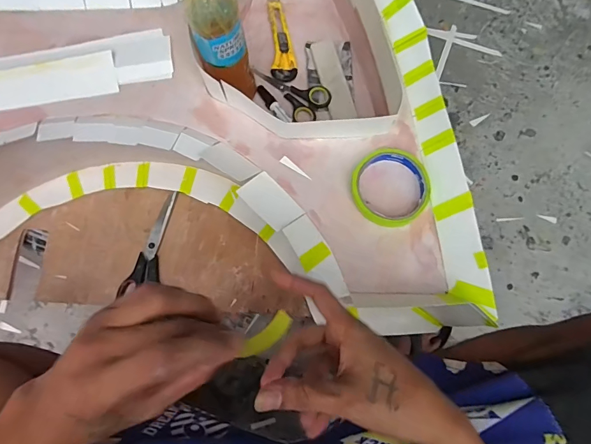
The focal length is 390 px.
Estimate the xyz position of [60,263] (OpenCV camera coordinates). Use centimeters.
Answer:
(-35.5, 6.3, 60.0)

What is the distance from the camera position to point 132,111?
511 mm

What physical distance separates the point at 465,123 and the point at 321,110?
0.475 meters

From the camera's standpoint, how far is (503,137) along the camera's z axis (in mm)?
876

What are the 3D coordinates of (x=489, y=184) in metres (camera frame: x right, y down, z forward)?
(0.430, -0.082, 0.852)

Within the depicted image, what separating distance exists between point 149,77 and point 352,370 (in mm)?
441

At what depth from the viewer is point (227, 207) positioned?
1.976ft

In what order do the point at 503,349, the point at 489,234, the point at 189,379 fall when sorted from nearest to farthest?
the point at 189,379 < the point at 503,349 < the point at 489,234

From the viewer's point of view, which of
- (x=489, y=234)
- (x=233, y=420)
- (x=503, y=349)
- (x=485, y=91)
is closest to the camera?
(x=503, y=349)

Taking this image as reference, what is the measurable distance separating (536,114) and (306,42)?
607 millimetres

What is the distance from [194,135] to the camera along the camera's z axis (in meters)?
0.485

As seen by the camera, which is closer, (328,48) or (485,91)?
(328,48)

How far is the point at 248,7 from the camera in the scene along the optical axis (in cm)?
62.9

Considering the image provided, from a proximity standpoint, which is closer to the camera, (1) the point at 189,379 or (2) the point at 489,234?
(1) the point at 189,379

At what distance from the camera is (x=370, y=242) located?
454 millimetres

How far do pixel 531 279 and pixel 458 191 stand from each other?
1.627ft

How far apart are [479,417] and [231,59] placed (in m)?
0.464

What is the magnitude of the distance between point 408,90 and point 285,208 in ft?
0.719

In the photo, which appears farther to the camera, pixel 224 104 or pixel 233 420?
pixel 233 420

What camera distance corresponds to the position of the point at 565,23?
947 mm

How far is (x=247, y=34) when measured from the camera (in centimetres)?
62.0

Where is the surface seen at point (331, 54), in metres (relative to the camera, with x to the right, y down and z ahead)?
(0.055, -0.250, 0.584)

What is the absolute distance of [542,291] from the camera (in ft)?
2.614
